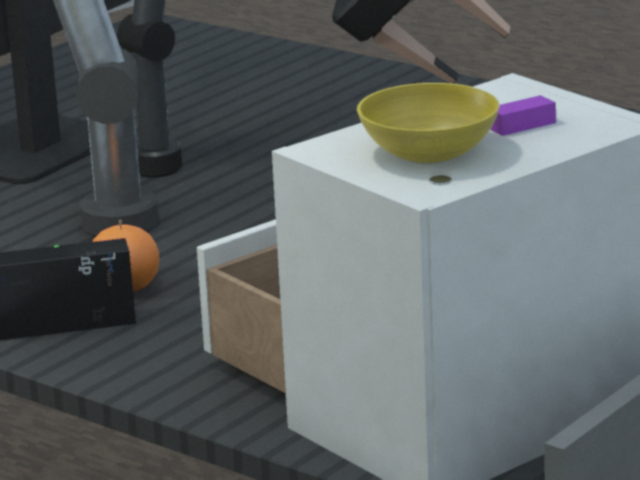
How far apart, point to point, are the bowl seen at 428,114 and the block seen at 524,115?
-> 0.3 ft
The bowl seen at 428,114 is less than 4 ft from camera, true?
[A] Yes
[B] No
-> B
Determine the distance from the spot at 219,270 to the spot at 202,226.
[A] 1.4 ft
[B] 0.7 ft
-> A
